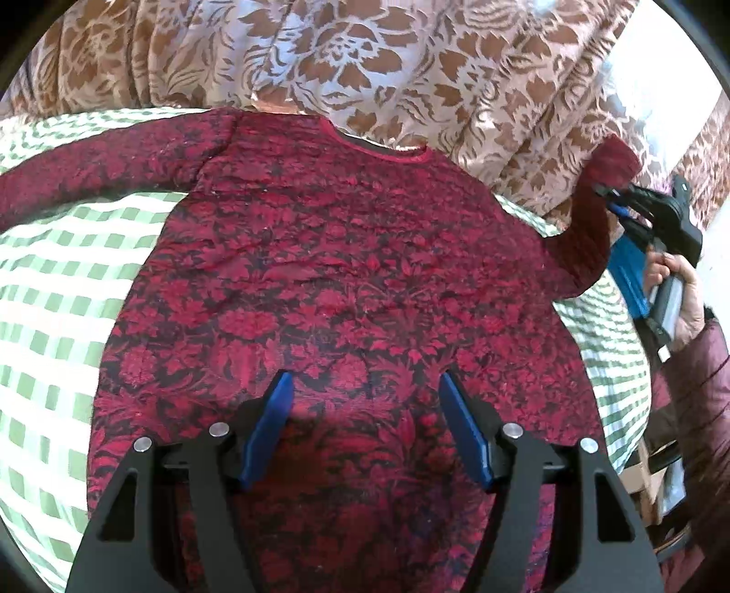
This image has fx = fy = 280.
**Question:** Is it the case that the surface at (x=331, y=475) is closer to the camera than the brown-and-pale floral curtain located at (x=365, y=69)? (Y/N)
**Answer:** Y.

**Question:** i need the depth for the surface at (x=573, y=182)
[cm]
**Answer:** 48.4 cm.

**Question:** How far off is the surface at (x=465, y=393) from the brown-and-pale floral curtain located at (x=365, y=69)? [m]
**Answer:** 0.457 m.

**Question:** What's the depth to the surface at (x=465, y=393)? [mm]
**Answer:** 95 mm.

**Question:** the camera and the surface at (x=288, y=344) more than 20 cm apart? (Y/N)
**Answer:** N.

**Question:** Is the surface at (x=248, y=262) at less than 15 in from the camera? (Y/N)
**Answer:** Y.

